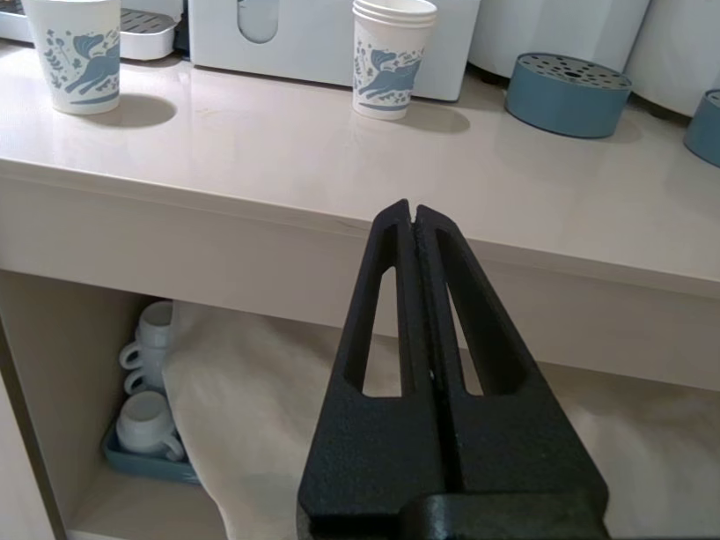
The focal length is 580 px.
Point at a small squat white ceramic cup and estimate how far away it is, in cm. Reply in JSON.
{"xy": [392, 27], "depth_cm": 48.8}
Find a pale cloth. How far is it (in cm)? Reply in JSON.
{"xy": [246, 369], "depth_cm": 68.7}
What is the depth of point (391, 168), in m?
0.455
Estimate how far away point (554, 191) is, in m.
0.460
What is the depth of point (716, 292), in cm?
38.7
